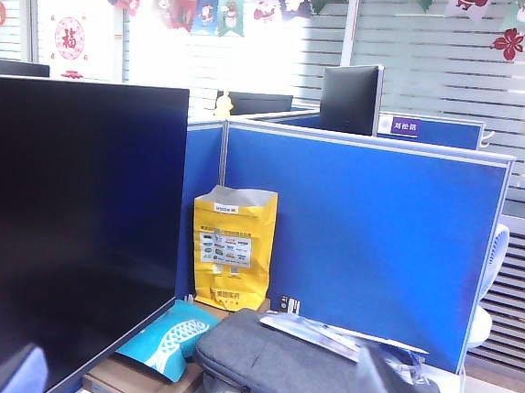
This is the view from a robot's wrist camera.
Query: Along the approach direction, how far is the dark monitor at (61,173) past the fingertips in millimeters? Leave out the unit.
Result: 326
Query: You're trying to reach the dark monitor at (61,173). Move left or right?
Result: left
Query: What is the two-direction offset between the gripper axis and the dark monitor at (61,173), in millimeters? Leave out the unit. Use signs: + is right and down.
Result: (-182, 125)
